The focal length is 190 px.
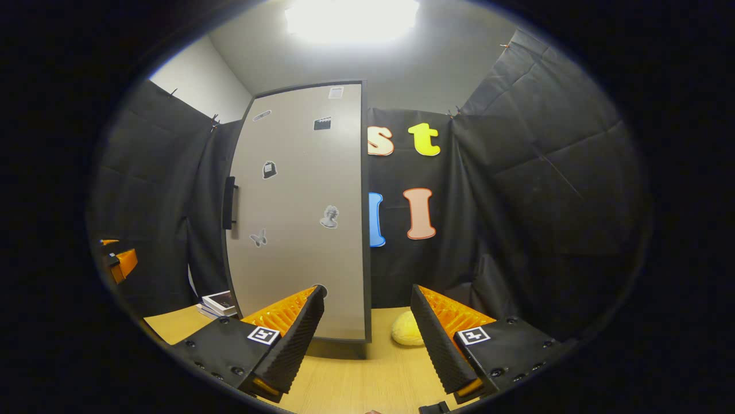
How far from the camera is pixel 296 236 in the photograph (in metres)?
0.38

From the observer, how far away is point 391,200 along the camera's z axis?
42.36 inches

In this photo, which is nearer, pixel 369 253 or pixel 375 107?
pixel 369 253

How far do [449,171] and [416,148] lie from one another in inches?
10.55

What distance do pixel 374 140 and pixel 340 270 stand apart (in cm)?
100.1

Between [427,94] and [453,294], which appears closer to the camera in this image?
[453,294]

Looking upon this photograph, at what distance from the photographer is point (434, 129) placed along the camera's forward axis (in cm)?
109.6

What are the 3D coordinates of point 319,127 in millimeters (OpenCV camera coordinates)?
(-123, -234, 402)

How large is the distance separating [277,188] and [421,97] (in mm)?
2084

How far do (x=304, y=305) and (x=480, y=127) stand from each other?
3.541 feet

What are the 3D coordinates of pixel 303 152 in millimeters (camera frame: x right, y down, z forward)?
(-156, -157, 396)

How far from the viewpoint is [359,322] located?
1.166 ft

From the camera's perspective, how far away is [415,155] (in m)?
1.09

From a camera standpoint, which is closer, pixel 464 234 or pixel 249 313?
pixel 249 313

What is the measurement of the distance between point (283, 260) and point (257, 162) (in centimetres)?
28.5

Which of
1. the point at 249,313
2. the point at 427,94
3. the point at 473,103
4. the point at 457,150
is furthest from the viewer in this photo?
the point at 427,94

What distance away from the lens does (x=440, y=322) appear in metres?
0.08

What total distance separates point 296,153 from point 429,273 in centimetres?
99.0

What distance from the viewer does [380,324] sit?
1.942 feet

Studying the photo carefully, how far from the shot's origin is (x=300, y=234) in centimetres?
37.7

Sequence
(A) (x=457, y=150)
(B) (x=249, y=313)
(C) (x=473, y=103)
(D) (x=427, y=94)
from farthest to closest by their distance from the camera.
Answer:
1. (D) (x=427, y=94)
2. (A) (x=457, y=150)
3. (C) (x=473, y=103)
4. (B) (x=249, y=313)

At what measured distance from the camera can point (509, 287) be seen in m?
0.61

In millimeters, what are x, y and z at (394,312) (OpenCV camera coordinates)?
(111, 499, 685)
